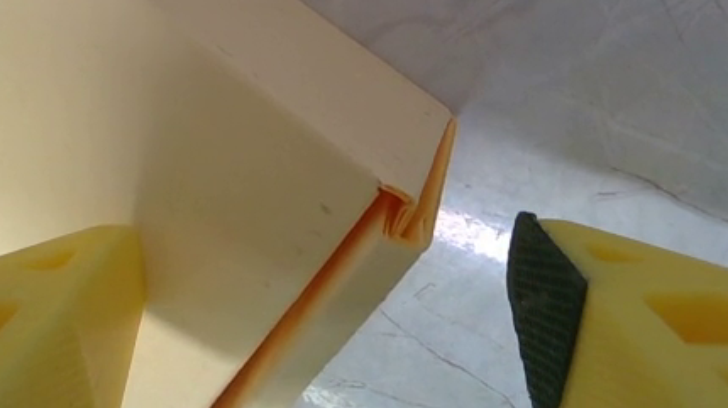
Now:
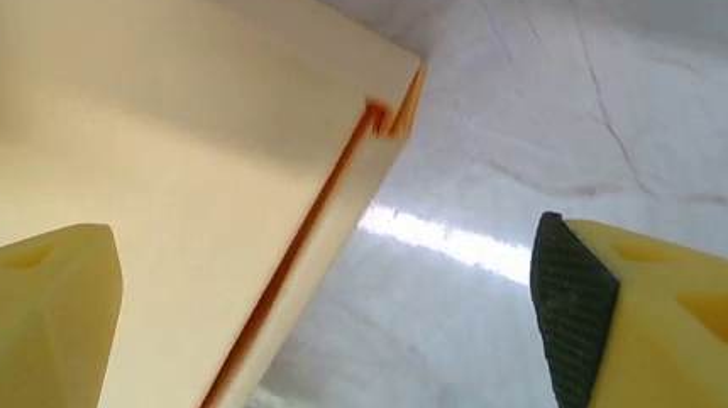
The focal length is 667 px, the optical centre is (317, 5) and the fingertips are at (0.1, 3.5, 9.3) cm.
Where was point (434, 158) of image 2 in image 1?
[558, 163]
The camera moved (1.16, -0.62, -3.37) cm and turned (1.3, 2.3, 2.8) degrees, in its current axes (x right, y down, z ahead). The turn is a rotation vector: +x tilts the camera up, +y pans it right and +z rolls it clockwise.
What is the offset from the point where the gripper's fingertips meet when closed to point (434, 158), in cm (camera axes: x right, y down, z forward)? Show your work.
In image 1: (558, 163)
Lens distortion: small
Without the rotation = (558, 163) rotated by (-1.3, -2.3, -2.8) degrees = (537, 166)
Disparity in x = 537 - 434 = 103 px
Pixels from centre = 537 - 317 = 220 px
Depth = (focal length × move right - pixels from centre × move ahead) / disparity = (667 × 1.16 - 220 × (-3.37)) / 103 = (773.72 - (-741.4)) / 103 = 1515.12 / 103 = 14.7 cm
Right of the camera = (x - centre x) × depth / focal length = (434 - 317) × 14.7 / 667 = 2.6 cm
Down from the camera = (y - centre y) × depth / focal length = (158 - 5) × 14.7 / 667 = 3.4 cm
Offset = (right, down, depth) - fingertips = (2.6, 3.4, 14.7) - (0.1, 3.5, 9.3) = (2.5, -0.1, 5.4) cm
Between the fingers? no
